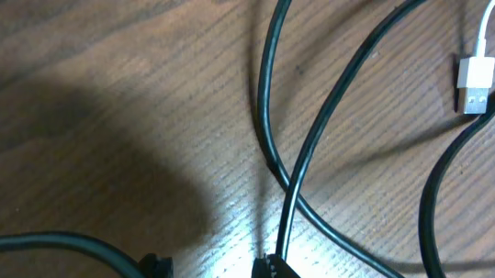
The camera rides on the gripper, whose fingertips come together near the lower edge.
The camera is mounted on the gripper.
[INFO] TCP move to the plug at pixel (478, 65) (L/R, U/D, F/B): 128 mm to the right; 53 mm up; 79 mm forward.
